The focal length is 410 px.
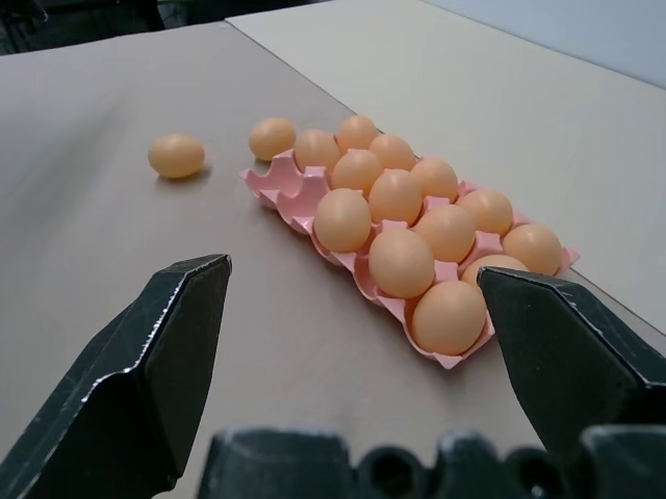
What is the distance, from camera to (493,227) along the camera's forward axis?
28.0 centimetres

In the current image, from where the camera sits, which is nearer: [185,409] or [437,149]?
[185,409]

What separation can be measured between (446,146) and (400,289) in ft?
0.81

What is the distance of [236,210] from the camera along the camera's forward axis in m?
0.35

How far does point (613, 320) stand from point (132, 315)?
0.08 metres

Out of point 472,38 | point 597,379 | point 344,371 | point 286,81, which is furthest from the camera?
point 472,38

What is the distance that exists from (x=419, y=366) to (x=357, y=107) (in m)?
0.35

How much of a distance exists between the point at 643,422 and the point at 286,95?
521mm

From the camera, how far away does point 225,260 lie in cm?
9.8

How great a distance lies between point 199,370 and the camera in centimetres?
7.6

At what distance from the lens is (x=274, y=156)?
36.2cm

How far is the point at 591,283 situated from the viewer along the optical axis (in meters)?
0.29

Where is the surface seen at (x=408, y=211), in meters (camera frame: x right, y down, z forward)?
(0.058, -0.026, 0.296)

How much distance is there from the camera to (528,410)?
0.08 metres

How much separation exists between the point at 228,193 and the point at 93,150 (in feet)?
0.56

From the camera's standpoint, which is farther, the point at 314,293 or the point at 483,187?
the point at 483,187

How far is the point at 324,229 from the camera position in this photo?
27.2 cm

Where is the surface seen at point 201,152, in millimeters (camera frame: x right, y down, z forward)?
(-115, -87, 375)

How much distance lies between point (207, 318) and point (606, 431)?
2.63 inches

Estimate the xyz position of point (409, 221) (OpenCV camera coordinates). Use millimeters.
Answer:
(60, -19, 299)

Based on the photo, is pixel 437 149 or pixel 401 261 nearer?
pixel 401 261

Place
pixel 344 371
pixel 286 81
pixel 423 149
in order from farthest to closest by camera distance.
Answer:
pixel 286 81
pixel 423 149
pixel 344 371

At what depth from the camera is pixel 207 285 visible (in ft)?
0.27
